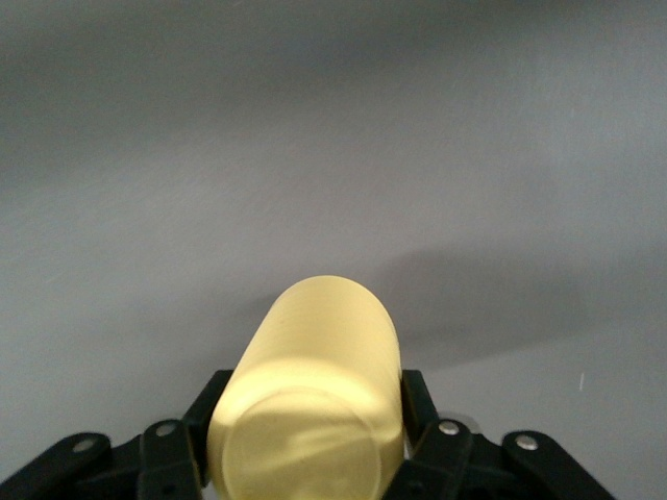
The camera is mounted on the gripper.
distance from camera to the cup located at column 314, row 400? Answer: 117mm
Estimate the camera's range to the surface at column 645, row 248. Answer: 255mm
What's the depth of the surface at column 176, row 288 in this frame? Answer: 291mm
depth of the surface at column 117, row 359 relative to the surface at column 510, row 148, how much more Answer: 54mm
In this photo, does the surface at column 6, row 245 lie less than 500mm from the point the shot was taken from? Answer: yes
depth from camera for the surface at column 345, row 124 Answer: 260mm
